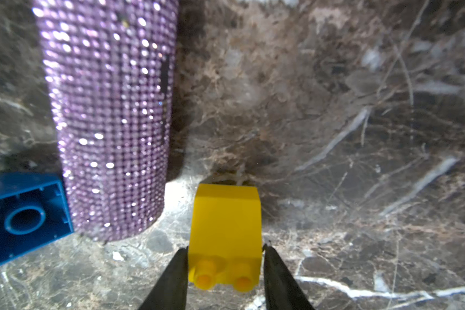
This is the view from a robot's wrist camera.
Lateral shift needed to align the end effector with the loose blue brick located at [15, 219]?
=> 10.3 cm to the left to line up with the loose blue brick located at [15, 219].
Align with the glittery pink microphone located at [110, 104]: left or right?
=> Going by the photo, left.
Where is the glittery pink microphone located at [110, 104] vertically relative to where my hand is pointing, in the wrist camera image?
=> Around 7.5 cm up, I think.
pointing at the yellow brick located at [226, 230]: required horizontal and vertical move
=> About 0.1 cm to the right and 1.9 cm up.
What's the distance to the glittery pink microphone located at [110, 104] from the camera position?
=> Its depth is about 5.3 cm.
